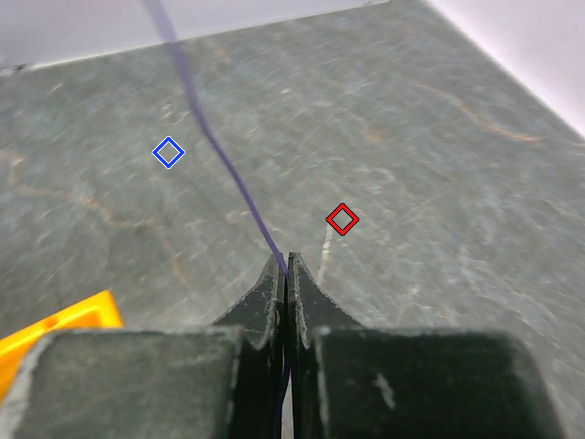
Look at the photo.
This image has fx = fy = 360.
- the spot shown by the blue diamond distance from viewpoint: 389 millimeters
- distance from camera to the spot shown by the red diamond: 361 millimeters
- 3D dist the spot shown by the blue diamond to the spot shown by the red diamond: 201 millimeters
